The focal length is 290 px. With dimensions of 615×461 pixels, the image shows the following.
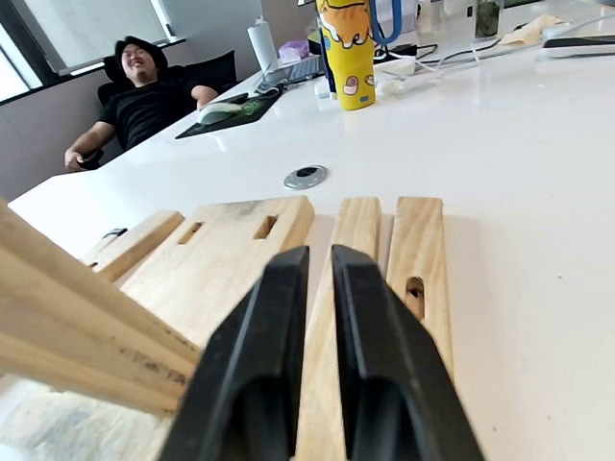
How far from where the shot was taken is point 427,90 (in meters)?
0.51

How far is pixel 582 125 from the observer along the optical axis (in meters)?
0.29

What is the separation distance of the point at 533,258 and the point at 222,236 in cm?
23.7

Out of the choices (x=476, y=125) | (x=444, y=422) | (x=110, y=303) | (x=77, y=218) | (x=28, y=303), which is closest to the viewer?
(x=444, y=422)

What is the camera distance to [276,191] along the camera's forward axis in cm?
36.2

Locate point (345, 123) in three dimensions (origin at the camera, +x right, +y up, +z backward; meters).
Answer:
(0.056, 0.205, -0.496)

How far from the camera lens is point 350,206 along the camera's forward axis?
252 mm

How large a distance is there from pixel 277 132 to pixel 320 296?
0.46m

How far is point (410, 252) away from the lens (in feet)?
0.63

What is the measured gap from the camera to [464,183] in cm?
26.9

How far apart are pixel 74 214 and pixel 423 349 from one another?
0.61 m

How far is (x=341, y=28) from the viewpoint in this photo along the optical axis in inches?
18.32

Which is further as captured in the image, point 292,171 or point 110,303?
point 292,171

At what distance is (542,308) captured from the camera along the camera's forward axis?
0.531ft

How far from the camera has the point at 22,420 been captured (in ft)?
0.55

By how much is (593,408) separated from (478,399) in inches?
1.77

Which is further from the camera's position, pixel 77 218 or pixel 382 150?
pixel 77 218

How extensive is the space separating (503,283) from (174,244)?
0.877 ft

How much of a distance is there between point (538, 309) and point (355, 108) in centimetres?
47.9

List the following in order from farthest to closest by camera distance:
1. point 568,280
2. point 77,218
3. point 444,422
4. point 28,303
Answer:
point 77,218 → point 568,280 → point 28,303 → point 444,422

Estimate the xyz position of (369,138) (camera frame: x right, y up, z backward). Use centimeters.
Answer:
(8.1, 15.0, -41.5)

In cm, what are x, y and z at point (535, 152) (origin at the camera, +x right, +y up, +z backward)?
(21.4, 8.8, -28.0)

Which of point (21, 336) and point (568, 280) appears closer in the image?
point (21, 336)
